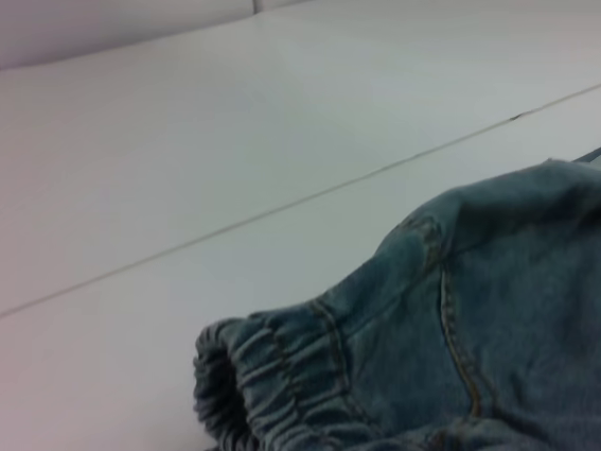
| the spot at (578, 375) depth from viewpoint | 27 centimetres. |
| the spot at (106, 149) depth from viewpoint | 59 centimetres. |
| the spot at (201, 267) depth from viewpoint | 40 centimetres. |
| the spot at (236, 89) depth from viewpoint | 71 centimetres. |
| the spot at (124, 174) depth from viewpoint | 54 centimetres. |
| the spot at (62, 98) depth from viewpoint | 75 centimetres. |
